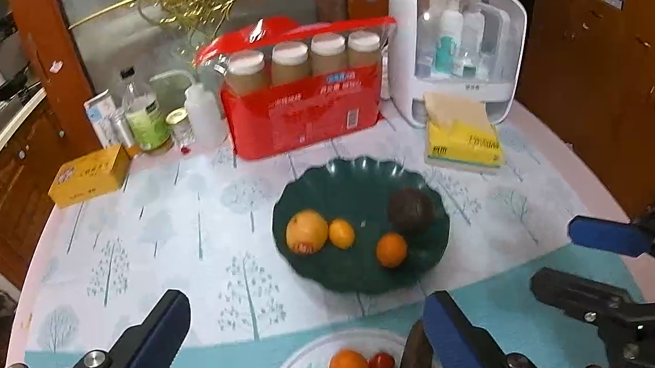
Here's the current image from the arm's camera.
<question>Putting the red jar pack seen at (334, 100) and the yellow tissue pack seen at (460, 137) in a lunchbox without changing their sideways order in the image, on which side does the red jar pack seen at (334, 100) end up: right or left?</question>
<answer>Left.</answer>
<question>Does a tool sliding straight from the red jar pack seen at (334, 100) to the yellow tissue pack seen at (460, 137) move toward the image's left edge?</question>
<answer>No.</answer>
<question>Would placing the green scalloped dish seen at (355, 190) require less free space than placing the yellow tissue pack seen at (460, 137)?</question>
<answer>No.</answer>
